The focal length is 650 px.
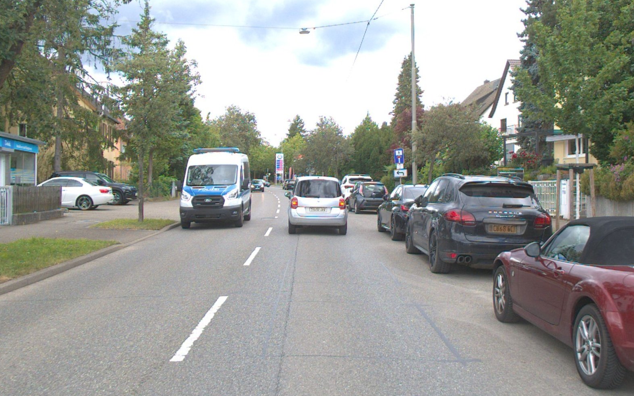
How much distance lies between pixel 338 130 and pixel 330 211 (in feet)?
165

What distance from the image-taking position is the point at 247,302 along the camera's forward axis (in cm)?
824

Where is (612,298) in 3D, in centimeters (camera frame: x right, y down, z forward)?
(219, 71, 483)

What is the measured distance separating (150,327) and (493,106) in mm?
68302

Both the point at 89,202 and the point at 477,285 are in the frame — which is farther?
the point at 89,202

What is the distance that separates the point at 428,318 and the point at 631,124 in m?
14.0

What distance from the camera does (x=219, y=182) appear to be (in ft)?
72.8

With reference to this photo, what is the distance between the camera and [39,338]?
659cm

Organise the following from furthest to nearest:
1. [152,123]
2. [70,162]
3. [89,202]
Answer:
[70,162]
[89,202]
[152,123]

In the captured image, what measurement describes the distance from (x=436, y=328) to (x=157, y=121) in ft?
55.4

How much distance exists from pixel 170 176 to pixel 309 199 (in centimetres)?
3848

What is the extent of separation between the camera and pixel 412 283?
9.74m

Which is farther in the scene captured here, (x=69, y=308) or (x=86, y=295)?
(x=86, y=295)

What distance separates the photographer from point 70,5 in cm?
1279

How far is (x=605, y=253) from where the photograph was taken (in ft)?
17.4

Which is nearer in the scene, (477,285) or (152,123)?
(477,285)

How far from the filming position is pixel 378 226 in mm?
21803

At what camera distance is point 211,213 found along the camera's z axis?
21.2 metres

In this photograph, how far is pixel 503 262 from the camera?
299 inches

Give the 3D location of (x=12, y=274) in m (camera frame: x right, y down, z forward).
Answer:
(-4.77, 1.14, 10.37)

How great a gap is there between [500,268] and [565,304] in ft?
5.85

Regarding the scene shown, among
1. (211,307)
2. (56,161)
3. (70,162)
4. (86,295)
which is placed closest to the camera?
(211,307)

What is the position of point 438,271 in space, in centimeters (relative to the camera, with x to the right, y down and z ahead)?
(206, 120, 1114)
